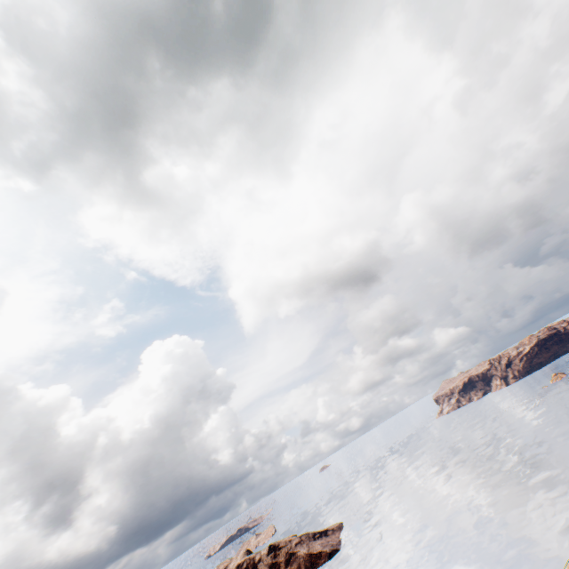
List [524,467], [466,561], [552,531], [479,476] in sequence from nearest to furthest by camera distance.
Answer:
[552,531] < [466,561] < [524,467] < [479,476]

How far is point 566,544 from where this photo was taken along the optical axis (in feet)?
131

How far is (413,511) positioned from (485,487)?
70.9ft

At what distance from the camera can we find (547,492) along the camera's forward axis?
5284cm

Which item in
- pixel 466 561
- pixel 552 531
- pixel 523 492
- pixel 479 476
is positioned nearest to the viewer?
pixel 552 531

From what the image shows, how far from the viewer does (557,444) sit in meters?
66.5

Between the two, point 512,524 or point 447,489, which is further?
point 447,489

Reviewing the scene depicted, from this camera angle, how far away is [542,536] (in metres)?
43.6

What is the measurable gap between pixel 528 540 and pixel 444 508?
29523 millimetres

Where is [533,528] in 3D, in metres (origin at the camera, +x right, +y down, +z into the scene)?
(40.57, 39.70, 46.28)

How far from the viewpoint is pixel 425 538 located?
62.4 meters

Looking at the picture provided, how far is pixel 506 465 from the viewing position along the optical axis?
72.0m

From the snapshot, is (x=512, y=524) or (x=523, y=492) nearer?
(x=512, y=524)

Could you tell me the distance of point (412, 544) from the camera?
63.2 meters

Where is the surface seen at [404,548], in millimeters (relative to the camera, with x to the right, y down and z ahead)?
(26782, 59039, 63719)

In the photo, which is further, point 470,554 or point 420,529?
point 420,529

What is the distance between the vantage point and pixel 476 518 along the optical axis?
58156 millimetres

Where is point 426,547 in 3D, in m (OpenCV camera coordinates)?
(29.42, 54.51, 59.03)

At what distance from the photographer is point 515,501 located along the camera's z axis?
55781 millimetres

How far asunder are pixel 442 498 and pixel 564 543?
135ft

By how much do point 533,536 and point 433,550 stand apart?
20.2 meters

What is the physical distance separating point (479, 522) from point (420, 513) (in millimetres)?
23219

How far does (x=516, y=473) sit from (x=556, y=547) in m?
29.7
